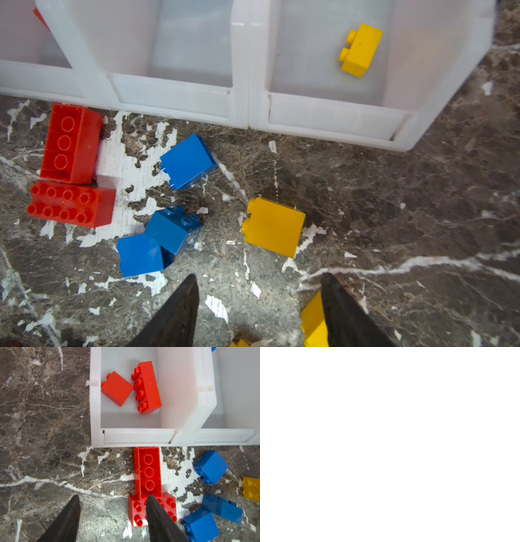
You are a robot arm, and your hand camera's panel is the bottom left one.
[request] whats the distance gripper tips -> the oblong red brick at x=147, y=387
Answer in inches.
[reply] About 5.6 inches
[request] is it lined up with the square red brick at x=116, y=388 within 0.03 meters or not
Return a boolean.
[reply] False
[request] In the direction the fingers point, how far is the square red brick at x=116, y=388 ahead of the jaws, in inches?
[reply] About 5.1 inches
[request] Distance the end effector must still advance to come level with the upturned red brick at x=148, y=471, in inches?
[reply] About 2.8 inches
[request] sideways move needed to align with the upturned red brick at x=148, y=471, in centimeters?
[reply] Right by 5.1 centimeters
